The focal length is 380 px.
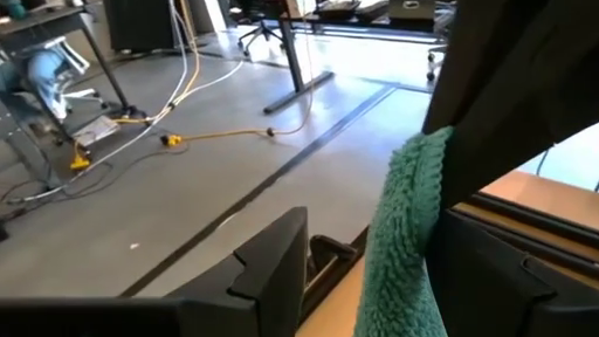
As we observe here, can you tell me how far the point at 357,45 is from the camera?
380.3 centimetres

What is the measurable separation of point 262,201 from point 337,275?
1602mm

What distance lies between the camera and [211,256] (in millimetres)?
1891

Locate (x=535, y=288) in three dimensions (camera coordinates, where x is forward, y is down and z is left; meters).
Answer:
(0.060, 0.020, -0.039)

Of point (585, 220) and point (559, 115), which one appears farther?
point (585, 220)

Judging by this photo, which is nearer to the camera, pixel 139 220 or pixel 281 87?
pixel 139 220

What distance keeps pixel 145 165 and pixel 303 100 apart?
127.5cm

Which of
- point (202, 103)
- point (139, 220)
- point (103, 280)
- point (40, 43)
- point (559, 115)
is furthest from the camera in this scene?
point (202, 103)

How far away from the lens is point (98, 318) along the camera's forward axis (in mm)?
37

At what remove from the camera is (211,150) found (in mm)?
2741

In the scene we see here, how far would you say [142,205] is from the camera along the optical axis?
7.827ft

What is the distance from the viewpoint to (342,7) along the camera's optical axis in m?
1.99

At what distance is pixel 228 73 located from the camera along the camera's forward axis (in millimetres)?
3940

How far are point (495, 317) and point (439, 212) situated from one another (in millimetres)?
37

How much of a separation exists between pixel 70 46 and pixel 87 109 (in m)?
0.58

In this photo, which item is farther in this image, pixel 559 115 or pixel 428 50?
pixel 428 50

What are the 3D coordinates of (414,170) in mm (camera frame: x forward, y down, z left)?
(99, 0, -31)

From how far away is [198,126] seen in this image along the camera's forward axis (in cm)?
307.4

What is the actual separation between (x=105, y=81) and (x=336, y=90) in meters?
2.40

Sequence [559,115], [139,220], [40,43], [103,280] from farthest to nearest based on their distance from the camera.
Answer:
[40,43], [139,220], [103,280], [559,115]

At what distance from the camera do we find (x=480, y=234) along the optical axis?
8.4cm

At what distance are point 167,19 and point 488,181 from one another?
16.545 ft

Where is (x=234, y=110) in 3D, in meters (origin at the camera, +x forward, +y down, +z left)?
(3.173, -0.479, 0.528)
